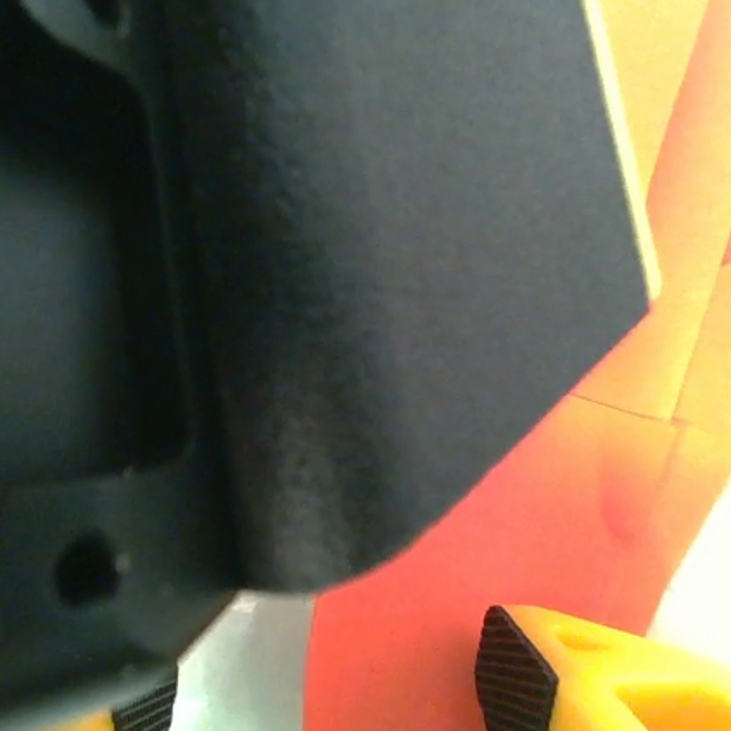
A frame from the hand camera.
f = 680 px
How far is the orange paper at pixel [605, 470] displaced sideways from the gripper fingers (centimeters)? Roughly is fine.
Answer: Roughly 4cm to the right.
